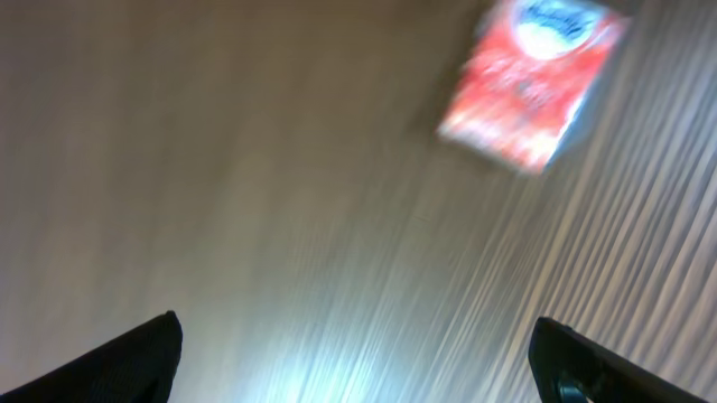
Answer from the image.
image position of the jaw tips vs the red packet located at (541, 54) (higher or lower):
lower
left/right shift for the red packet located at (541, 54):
9.1 cm right
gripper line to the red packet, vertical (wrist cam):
6.3 cm up
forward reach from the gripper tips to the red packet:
12.1 cm
